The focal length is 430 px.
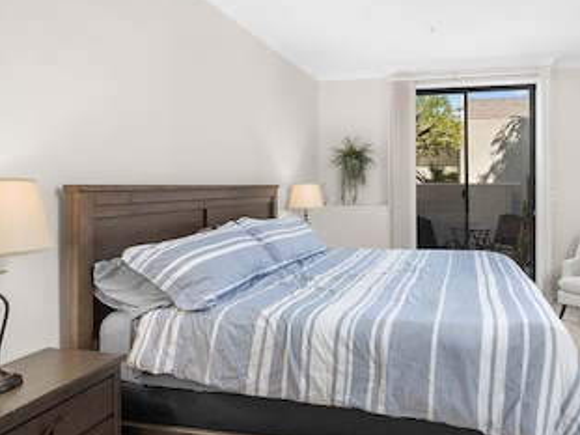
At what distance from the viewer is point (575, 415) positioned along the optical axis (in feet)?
4.51

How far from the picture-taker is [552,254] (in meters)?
4.25

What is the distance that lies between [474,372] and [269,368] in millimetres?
808

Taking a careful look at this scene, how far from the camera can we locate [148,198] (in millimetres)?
2613

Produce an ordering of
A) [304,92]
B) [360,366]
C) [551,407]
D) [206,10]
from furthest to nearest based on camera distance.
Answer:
[304,92], [206,10], [360,366], [551,407]

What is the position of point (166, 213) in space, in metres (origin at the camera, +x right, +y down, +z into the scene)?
(-0.66, -0.03, 2.76)

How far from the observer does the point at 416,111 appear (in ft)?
16.5

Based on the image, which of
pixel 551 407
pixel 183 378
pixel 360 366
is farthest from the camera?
pixel 183 378

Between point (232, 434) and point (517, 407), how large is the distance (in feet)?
3.83

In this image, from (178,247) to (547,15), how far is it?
3.21 metres

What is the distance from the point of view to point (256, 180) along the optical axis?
3885mm

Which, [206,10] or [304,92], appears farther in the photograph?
[304,92]

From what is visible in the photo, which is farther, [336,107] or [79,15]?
[336,107]

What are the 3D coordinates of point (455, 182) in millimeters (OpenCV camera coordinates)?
(2073, -439, 4987)

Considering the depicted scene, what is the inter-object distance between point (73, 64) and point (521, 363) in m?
2.32

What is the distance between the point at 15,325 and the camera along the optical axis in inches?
81.7

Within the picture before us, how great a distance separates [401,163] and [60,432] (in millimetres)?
4051

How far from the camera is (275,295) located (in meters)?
2.16

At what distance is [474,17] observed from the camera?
3217mm

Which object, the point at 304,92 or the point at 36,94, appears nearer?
the point at 36,94

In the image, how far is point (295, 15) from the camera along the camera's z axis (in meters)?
3.46

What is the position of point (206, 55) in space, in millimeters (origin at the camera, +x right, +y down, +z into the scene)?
(-522, -1133, 3153)

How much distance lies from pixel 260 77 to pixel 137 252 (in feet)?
7.21
